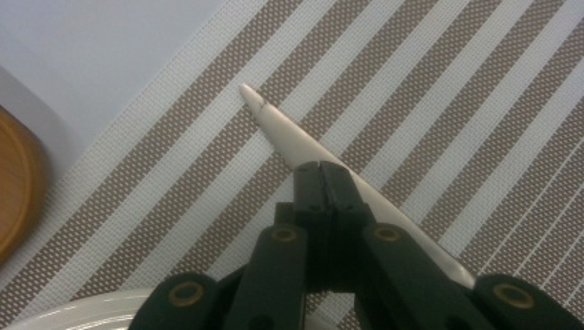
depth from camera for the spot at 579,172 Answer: 14.5 centimetres.
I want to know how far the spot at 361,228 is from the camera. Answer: 7.5 centimetres.
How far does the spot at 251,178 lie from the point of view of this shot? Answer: 13.4 centimetres.
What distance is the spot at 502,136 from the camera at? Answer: 14.2 centimetres.
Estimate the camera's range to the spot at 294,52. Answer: 13.7 centimetres.
